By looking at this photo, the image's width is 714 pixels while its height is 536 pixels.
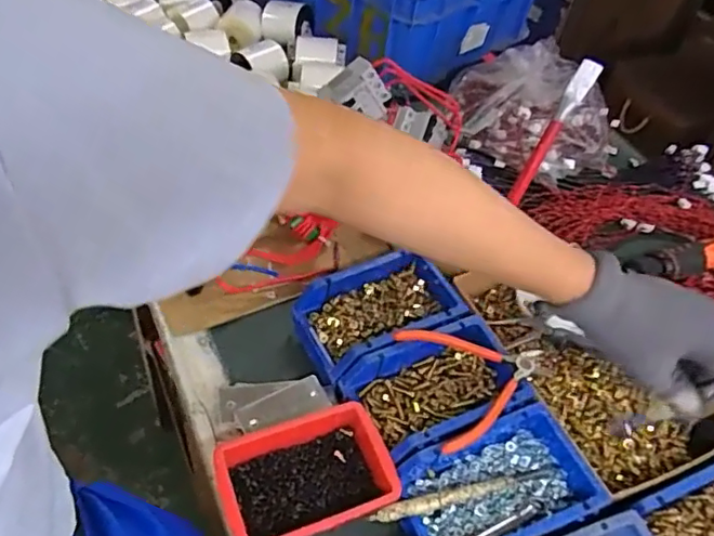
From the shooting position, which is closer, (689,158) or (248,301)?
(248,301)

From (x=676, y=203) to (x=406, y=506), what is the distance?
586mm

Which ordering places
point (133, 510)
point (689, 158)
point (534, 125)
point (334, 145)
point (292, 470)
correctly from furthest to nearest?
point (689, 158), point (534, 125), point (292, 470), point (133, 510), point (334, 145)

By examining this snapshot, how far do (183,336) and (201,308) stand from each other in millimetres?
45

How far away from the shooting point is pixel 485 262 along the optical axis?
0.428m

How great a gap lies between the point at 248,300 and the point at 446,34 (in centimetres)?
64.2

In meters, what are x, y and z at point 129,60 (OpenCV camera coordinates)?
(-0.097, -0.088, 0.250)

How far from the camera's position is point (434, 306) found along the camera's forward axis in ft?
2.171

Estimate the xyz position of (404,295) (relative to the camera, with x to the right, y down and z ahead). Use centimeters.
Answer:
(5.1, 3.0, 67.4)

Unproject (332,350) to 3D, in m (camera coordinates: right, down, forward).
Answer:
(-0.026, 0.086, 0.632)

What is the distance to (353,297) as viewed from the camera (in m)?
0.659

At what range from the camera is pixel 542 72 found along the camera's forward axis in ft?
2.957

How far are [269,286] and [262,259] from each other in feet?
0.108

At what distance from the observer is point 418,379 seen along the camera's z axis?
0.617 m

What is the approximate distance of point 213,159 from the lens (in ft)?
0.903

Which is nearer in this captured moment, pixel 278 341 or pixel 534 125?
pixel 278 341

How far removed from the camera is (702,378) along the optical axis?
0.452 metres

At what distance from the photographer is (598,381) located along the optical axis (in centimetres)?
65.3

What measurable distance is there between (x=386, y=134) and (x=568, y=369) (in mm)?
402

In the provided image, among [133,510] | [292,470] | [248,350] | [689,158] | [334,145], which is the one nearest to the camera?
[334,145]

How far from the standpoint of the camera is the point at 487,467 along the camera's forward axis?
0.571 m

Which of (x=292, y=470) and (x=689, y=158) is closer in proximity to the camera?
(x=292, y=470)

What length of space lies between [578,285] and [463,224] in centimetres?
8.9
